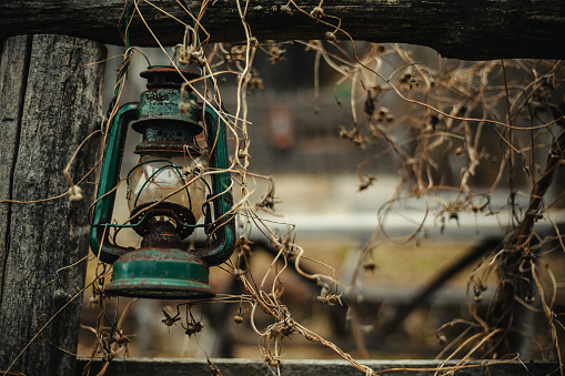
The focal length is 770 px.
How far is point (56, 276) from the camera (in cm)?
95.7
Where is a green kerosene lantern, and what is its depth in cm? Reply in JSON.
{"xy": [167, 193], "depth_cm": 85.6}
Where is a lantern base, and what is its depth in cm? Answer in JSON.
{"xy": [160, 275], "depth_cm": 80.2}
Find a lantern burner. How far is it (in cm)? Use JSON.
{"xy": [165, 211], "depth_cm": 83.5}
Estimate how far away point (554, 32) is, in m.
0.951
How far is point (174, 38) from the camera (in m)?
1.000
